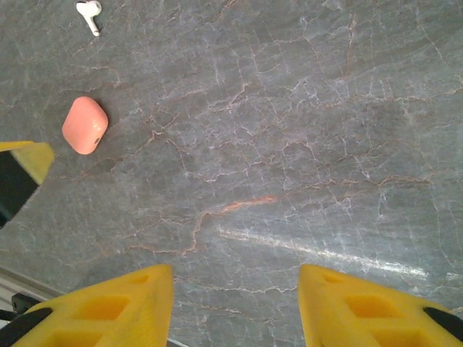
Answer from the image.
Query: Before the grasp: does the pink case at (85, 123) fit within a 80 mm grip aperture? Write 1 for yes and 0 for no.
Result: 1
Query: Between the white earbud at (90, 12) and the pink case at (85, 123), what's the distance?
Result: It's about 109 mm.
